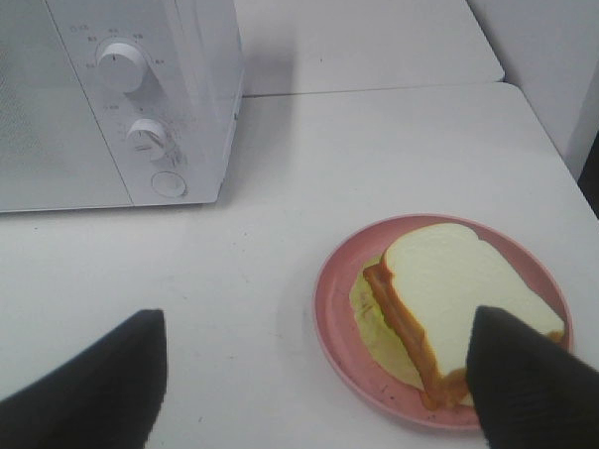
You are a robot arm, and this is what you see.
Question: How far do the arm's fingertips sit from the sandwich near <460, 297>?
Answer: 29.4 cm

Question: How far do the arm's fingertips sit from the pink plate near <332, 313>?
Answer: 32.1 cm

